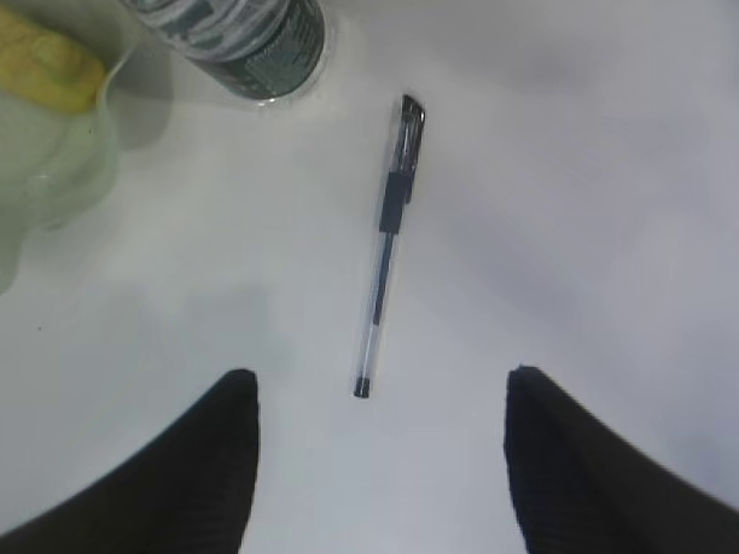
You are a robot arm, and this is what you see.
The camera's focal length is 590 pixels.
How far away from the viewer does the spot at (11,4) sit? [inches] Its depth is about 11.8 in.
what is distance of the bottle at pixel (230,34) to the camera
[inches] 8.3 in.
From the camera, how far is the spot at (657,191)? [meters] Approximately 0.283 m.
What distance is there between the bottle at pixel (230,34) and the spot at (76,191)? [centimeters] 15.7 cm
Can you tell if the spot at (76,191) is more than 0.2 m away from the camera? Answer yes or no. yes
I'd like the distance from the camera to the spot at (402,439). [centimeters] Depth: 30.3 cm.
